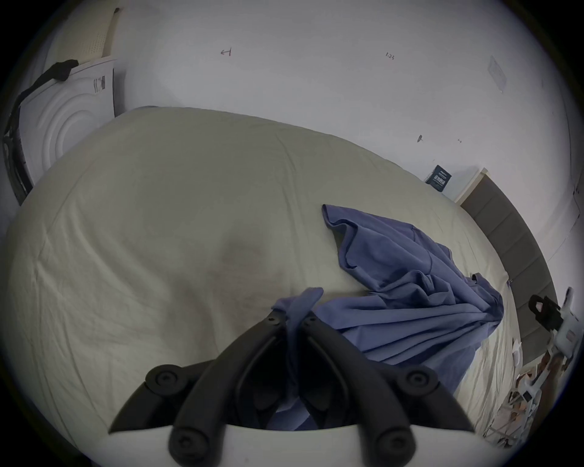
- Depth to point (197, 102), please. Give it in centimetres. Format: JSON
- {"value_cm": 55.9}
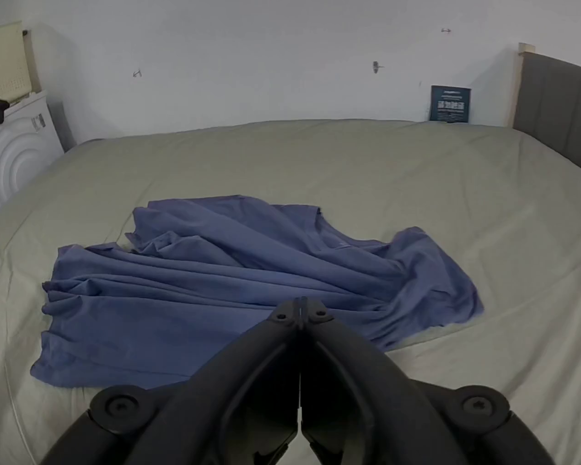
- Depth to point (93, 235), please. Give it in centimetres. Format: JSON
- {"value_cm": 44.0}
